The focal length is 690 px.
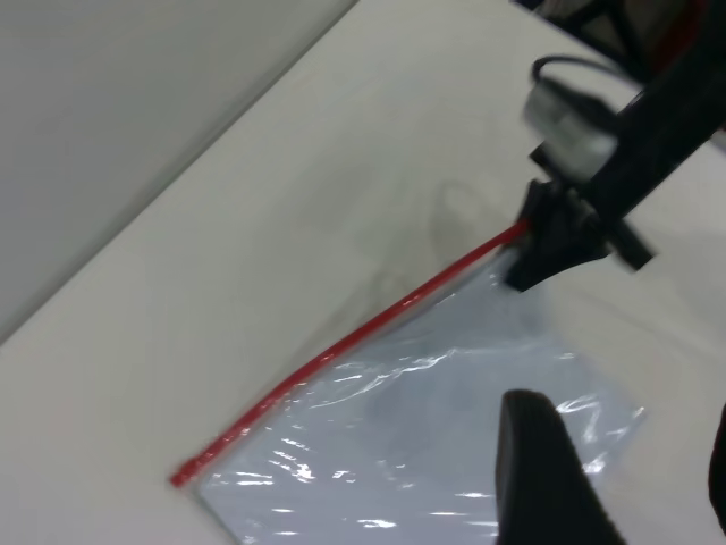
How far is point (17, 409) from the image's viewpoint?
48.7 centimetres

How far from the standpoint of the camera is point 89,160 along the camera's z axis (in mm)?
490

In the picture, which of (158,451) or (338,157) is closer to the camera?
(158,451)

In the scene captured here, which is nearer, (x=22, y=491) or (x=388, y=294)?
(x=22, y=491)

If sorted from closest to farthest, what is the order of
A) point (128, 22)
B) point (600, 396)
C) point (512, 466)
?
point (512, 466), point (128, 22), point (600, 396)

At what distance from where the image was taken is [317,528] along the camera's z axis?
49.3 centimetres

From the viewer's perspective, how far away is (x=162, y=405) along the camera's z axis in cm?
50.9

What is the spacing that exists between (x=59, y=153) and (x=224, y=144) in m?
0.19

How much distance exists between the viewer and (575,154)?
16.66 inches

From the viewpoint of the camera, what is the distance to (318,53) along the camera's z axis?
2.317 feet

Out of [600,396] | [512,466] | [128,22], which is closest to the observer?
[512,466]

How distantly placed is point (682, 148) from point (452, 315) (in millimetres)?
248

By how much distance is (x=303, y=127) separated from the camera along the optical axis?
25.80 inches

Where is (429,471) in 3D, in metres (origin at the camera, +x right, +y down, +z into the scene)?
(0.044, 0.145, 0.527)

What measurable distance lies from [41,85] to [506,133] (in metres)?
0.45

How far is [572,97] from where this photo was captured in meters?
0.42

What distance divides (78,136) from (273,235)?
7.00 inches

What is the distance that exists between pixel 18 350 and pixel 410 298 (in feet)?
0.97

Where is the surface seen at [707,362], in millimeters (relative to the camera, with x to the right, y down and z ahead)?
(296, 72, 617)

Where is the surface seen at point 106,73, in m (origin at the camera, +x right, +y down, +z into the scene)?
(-0.172, -0.135, 0.455)

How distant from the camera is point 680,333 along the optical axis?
62.6 centimetres

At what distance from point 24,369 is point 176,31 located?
0.26m

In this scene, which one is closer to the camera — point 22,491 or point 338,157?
point 22,491
